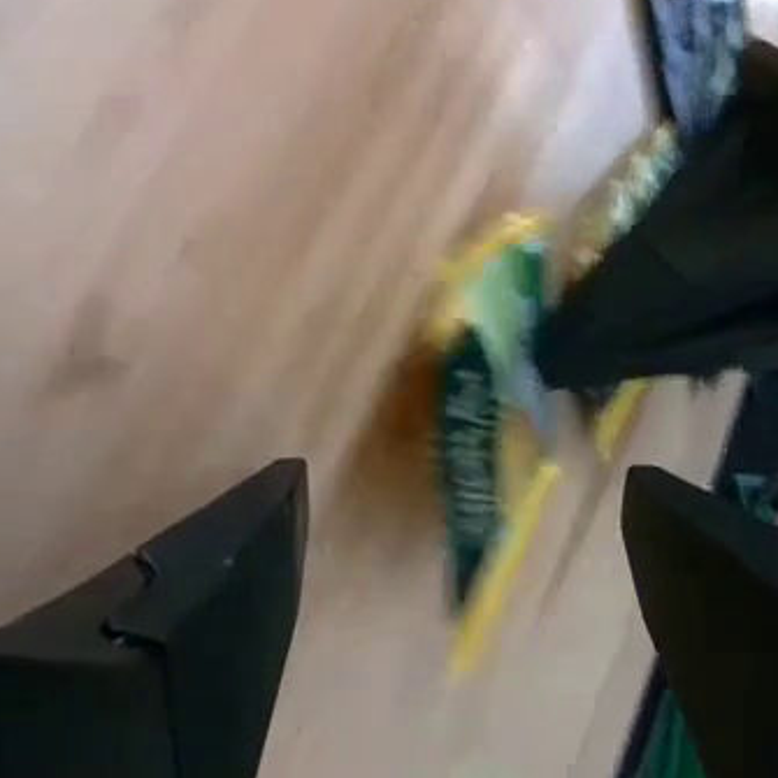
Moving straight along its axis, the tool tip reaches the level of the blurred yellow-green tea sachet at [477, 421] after 41mm.
